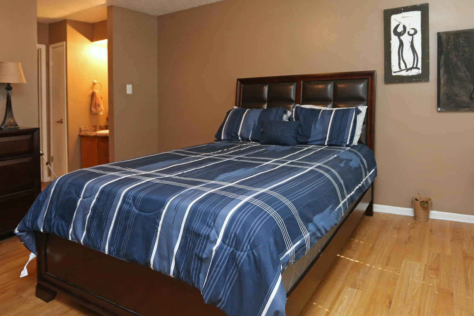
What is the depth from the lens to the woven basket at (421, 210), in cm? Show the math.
Edges: (421, 196), (421, 221)
True size across the view ~ 23.6 cm
Apparent size = 221 - 196 = 25 px
Focal length ~ 330 px
Depth = focal length * true size / apparent size = 330 * 23.6 / 25 = 311.5 cm
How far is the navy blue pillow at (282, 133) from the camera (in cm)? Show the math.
Edges: (260, 132), (297, 134)
True size across the view ~ 34.8 cm
Apparent size = sqrt((297 - 260)**2 + (134 - 132)**2) = 37 px
Depth = focal length * true size / apparent size = 330 * 34.8 / 37 = 310.4 cm
